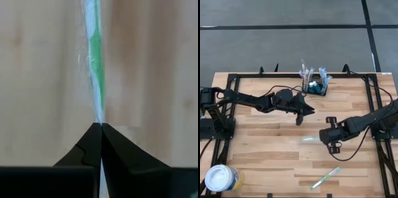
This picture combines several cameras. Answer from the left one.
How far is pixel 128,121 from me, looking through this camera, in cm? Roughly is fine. Approx. 20 cm
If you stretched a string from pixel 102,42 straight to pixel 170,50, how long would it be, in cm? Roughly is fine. Approx. 8 cm
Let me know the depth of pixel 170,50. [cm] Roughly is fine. Approx. 21 cm
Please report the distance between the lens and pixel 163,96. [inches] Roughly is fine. Approx. 8 in
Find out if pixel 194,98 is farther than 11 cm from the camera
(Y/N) Y
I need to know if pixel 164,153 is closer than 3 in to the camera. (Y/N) N
